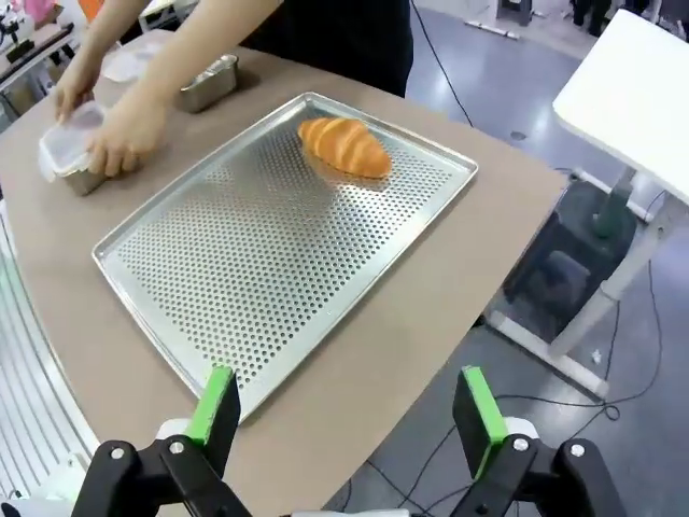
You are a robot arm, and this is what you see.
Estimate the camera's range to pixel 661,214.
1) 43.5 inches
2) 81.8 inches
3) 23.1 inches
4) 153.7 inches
3

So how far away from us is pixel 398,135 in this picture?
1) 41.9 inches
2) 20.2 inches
2

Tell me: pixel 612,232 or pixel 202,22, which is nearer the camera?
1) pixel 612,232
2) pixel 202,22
2

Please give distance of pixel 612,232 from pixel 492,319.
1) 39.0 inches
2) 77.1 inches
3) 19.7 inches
3

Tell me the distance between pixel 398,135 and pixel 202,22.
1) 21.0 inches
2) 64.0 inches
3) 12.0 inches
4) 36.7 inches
3

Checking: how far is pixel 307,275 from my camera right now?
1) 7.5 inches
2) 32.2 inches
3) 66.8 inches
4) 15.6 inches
4

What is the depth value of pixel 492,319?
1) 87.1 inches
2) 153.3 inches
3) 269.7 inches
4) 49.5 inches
4

